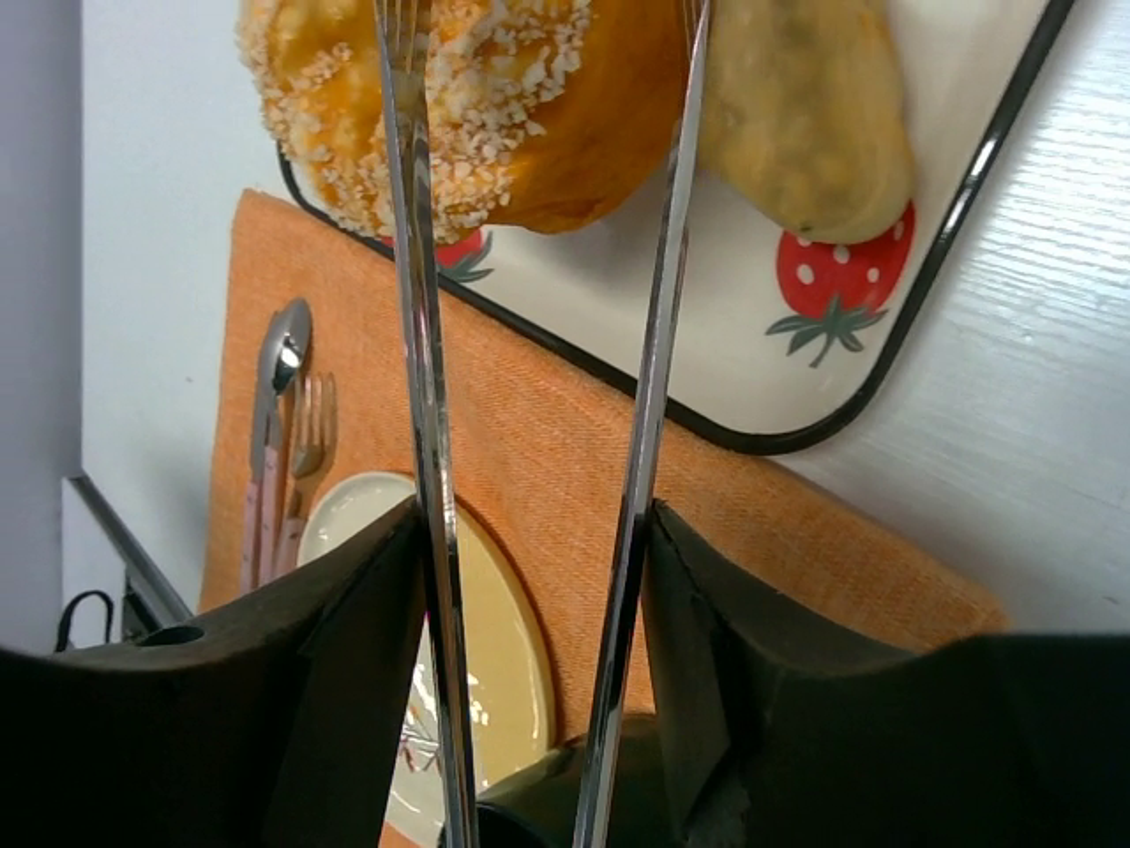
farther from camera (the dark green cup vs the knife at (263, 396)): the knife
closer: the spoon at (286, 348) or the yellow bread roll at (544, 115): the yellow bread roll
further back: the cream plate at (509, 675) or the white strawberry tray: the cream plate
